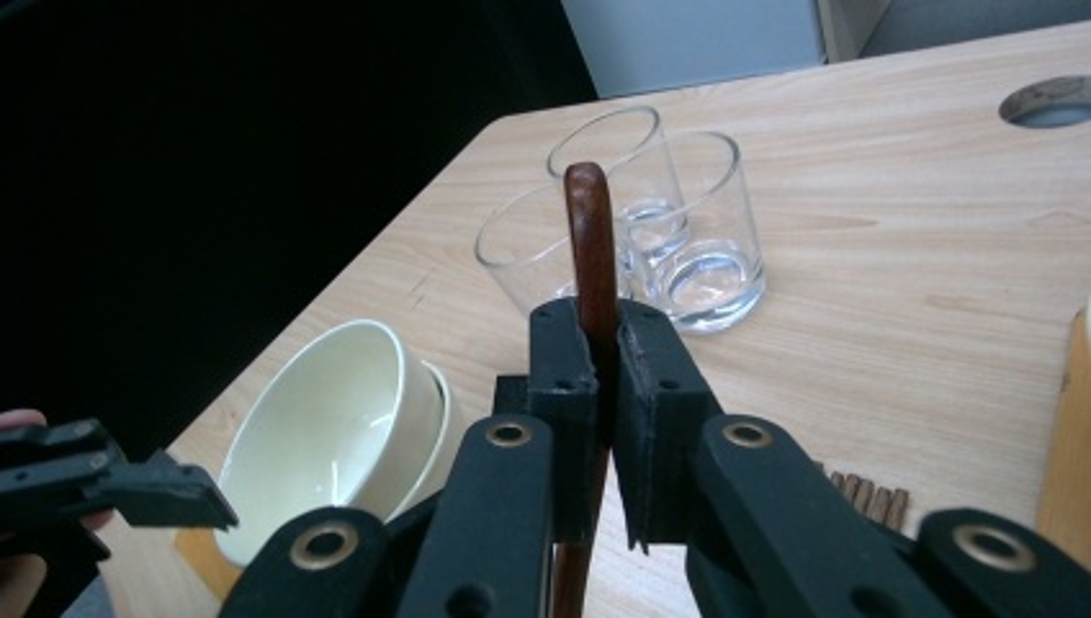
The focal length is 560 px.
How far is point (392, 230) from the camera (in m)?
0.620
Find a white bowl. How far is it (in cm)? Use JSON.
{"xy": [338, 433], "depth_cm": 30.2}
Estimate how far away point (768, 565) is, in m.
0.052
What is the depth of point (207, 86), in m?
1.156
